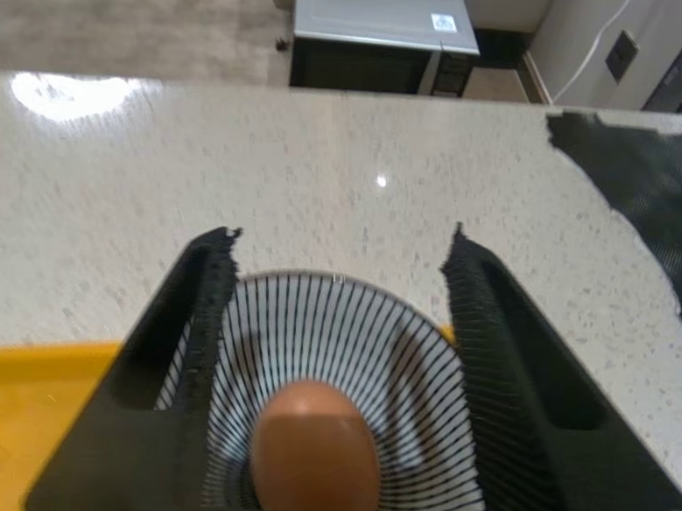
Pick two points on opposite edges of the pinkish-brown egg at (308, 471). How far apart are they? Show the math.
Physical span ≈ 3.7 cm
Endpoints: (254, 483), (377, 456)
Apparent span = √((377 − 254)² + (483 − 456)²) = 126 px
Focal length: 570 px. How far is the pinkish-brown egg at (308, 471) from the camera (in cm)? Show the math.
Depth = focal length × physical span ÷ apparent span = 570 × 3.7 ÷ 126 = 16.7 cm
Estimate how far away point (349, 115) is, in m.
0.334
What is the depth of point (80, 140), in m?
0.299
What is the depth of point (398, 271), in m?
0.269
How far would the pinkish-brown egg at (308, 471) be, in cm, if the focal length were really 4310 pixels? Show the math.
Depth = focal length × physical span ÷ apparent span = 4310 × 3.7 ÷ 126 = 126.6 cm
